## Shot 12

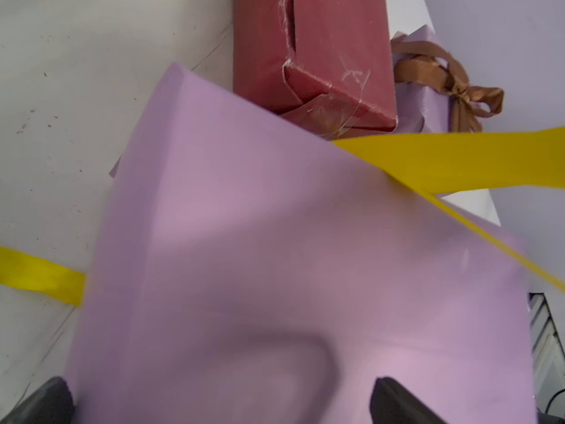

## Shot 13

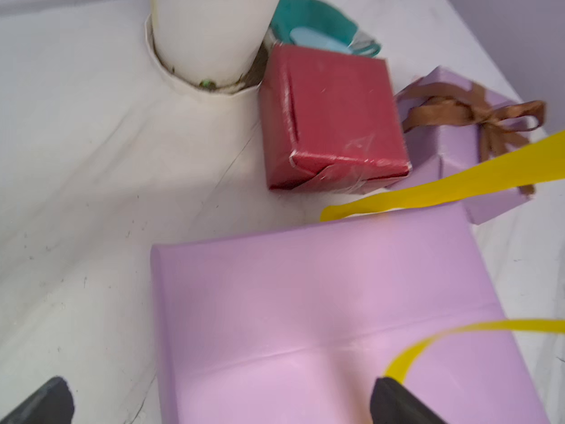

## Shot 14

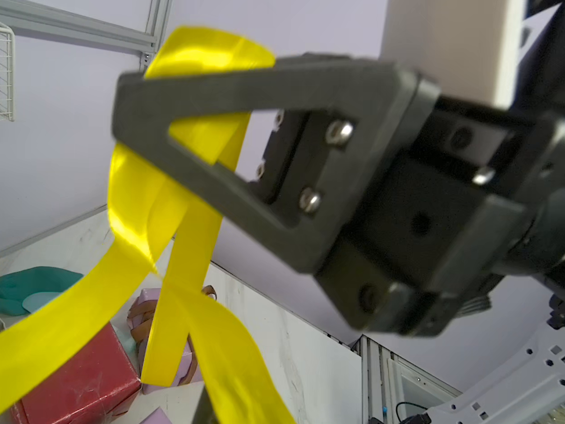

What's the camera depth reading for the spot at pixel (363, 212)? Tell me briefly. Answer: 0.107 m from the camera.
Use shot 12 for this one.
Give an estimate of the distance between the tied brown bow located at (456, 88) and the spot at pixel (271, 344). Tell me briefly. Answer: Close to 0.366 m.
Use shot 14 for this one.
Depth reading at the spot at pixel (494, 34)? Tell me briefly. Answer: Roughly 0.099 m.
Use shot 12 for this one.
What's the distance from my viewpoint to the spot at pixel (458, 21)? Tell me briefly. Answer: 0.649 m or so.
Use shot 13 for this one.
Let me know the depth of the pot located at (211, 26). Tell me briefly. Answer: Roughly 0.293 m from the viewpoint.
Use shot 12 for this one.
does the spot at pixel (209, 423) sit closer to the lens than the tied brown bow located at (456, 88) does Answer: yes
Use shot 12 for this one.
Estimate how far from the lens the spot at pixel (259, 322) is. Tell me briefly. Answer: About 0.096 m from the camera.
